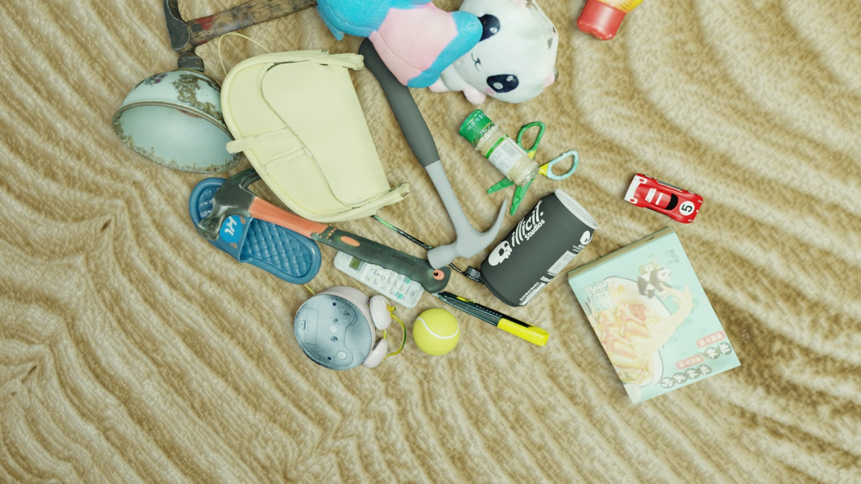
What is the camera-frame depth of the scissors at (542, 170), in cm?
79.2
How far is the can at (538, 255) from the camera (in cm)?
78.2
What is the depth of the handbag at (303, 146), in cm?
77.5
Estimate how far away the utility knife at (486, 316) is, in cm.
84.9
